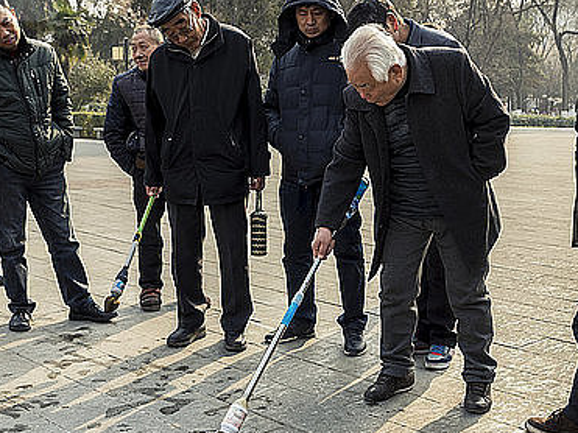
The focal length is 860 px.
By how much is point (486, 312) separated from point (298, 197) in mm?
1334

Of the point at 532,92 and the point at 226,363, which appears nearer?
the point at 226,363

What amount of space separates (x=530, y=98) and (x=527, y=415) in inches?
2394

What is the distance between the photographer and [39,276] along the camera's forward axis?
6.38 meters

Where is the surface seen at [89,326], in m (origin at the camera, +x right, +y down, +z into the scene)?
(-1.18, 0.65, 5.09)

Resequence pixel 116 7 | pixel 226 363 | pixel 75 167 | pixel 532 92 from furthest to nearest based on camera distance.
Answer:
pixel 532 92
pixel 116 7
pixel 75 167
pixel 226 363

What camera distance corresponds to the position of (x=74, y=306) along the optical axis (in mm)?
5150

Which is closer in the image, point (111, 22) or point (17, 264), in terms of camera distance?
point (17, 264)

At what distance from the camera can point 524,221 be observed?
30.0 ft

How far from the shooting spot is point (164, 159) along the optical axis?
4.66 metres

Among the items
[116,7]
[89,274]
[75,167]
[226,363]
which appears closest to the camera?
[226,363]

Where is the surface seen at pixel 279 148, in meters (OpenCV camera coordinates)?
(-0.05, -0.36, 4.64)

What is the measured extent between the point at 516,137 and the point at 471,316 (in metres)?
26.3

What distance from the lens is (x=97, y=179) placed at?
1329 cm

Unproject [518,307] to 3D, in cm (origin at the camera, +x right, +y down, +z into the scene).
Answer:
(144, 57, 541)

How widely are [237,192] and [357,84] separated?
1313mm

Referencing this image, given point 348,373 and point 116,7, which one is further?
point 116,7

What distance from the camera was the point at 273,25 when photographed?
28376 mm

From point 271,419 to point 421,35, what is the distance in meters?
1.99

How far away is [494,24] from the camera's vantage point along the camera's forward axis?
44.5 meters

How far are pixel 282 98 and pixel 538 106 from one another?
57.8 m

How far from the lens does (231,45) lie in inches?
179

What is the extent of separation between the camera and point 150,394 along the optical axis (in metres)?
3.94
